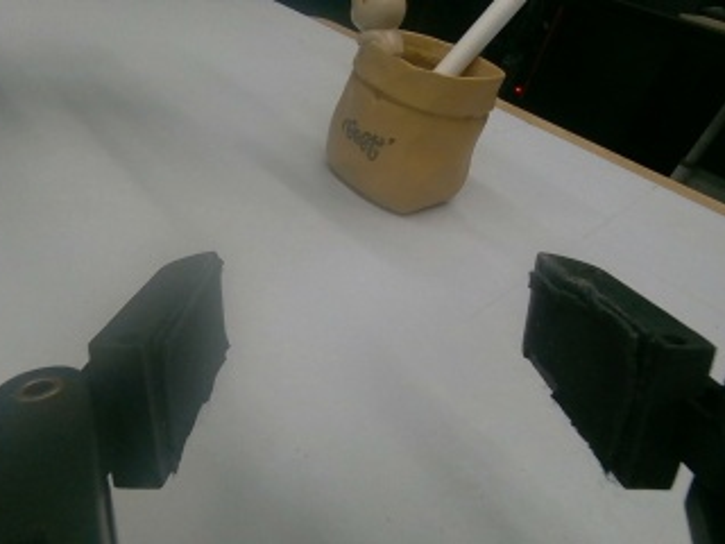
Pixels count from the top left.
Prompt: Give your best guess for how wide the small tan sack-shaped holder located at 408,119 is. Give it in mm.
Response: 75 millimeters

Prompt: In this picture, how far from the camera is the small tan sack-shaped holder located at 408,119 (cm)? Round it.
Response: 24 centimeters

